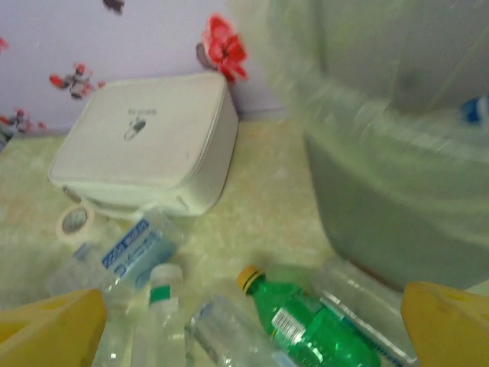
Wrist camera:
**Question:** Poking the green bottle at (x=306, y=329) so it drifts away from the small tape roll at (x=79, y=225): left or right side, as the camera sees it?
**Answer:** left

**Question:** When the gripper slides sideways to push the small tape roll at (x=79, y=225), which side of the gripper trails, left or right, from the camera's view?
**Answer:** right

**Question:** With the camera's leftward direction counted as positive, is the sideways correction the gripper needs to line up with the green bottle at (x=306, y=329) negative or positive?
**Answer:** negative

